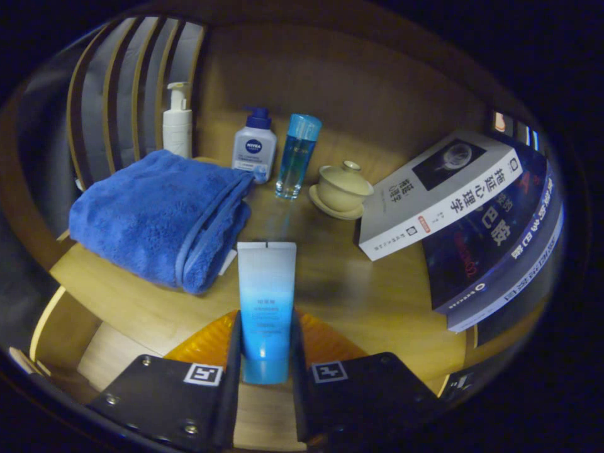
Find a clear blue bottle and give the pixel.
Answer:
(297, 156)

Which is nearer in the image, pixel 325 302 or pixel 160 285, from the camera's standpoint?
pixel 160 285

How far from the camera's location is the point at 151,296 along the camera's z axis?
5.12 inches

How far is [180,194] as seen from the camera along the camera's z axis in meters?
0.156

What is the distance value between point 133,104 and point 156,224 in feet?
0.657

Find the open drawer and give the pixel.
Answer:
[67, 333]

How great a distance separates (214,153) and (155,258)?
295 mm

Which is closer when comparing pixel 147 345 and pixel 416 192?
pixel 147 345

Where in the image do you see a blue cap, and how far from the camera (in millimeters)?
(260, 122), 239 millimeters

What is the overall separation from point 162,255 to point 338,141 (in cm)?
30.3

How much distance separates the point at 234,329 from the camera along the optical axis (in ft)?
0.339

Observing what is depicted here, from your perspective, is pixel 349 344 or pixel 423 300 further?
pixel 423 300

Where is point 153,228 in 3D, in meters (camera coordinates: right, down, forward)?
(-0.108, 0.001, 0.123)

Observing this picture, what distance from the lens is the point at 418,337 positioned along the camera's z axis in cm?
16.8

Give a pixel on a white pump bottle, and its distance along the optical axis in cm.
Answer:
(177, 123), 21.8 cm

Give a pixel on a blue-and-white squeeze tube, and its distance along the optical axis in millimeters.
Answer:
[266,296], 117 millimeters

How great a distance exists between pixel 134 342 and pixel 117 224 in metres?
0.112

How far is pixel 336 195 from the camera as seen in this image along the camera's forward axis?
26.1 cm

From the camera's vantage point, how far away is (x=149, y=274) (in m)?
0.120

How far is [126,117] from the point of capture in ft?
0.887

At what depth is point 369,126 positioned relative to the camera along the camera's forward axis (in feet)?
0.911

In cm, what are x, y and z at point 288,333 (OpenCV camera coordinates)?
(-0.6, 7.9, 11.7)

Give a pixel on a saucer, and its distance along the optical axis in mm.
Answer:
(320, 204), 282 mm
